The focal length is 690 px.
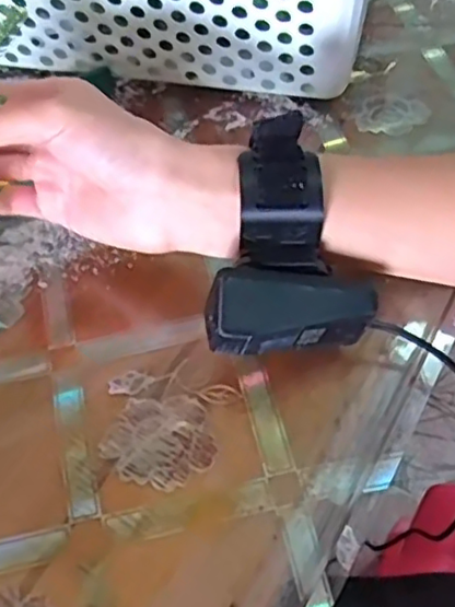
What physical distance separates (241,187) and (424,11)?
232 millimetres

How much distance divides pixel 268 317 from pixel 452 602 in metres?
0.208

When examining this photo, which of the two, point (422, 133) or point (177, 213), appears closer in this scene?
point (177, 213)

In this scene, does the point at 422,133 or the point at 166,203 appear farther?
the point at 422,133

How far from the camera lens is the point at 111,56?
392 millimetres

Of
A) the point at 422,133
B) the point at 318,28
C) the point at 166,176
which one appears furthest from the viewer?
the point at 422,133

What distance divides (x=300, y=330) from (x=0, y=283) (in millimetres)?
158

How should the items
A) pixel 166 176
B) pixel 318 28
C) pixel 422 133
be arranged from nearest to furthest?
pixel 166 176 → pixel 318 28 → pixel 422 133

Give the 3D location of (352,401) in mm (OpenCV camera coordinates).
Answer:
(57, 44, 317)

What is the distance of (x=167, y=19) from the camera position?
0.355 m

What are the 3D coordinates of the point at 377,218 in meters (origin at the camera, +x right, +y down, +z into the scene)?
(0.066, -0.038, 0.297)

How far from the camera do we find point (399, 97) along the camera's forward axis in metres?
0.395

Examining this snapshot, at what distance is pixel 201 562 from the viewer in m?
0.289

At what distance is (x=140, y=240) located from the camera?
0.995 feet

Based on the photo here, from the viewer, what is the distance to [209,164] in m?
0.287

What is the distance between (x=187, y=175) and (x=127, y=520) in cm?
14.5

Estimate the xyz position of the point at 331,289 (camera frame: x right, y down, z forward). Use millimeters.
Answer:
(45, -7, 294)

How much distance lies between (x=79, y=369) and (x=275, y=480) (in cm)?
10.6

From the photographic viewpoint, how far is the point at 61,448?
31.7cm

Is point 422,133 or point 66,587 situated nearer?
point 66,587

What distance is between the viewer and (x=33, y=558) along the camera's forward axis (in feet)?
0.975

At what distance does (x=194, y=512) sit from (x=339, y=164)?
0.529 ft

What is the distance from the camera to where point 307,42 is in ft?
1.135
